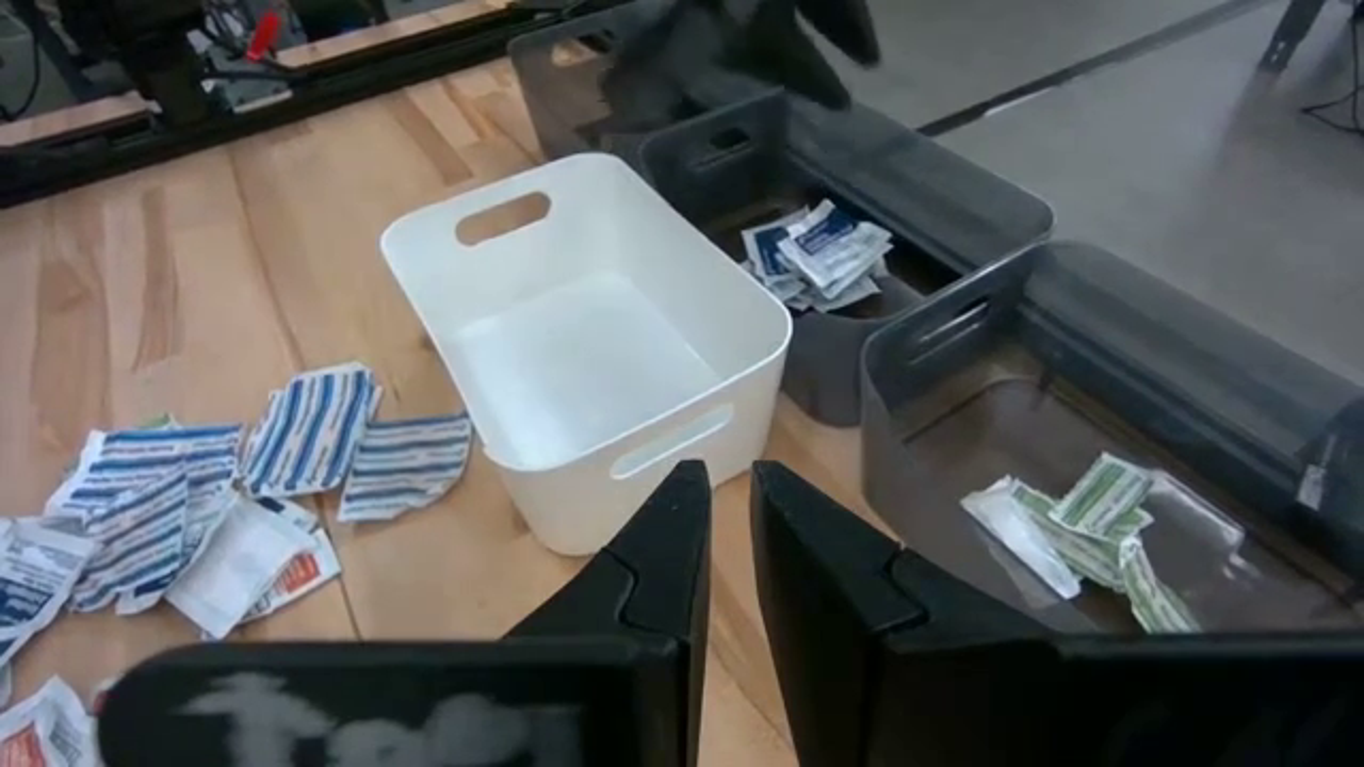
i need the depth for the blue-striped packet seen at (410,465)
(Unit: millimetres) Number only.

350

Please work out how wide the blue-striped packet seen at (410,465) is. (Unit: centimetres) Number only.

5.8

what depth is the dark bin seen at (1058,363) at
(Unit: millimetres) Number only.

350

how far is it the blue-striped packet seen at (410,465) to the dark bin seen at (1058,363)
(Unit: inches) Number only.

13.2

